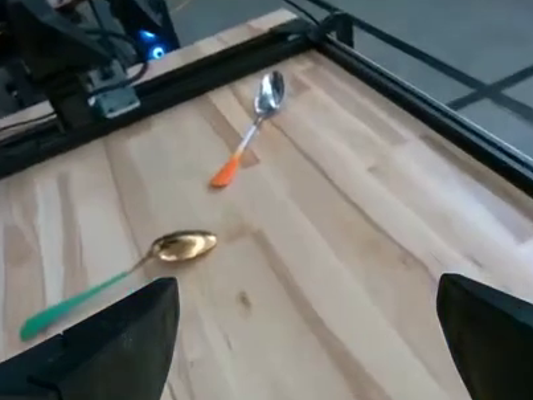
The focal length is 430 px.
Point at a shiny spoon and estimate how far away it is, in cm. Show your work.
Pixel: (184, 244)
Endpoints: (27, 321), (209, 232)
Apparent span = √((209 - 27)² + (321 - 232)²) = 203 px
Physical span ≈ 19.1 cm
Depth = focal length · physical span / apparent span = 430 · 19.1 / 203 = 40.5 cm
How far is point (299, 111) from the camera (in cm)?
56.3
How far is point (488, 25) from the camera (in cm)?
240.2
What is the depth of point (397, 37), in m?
2.503
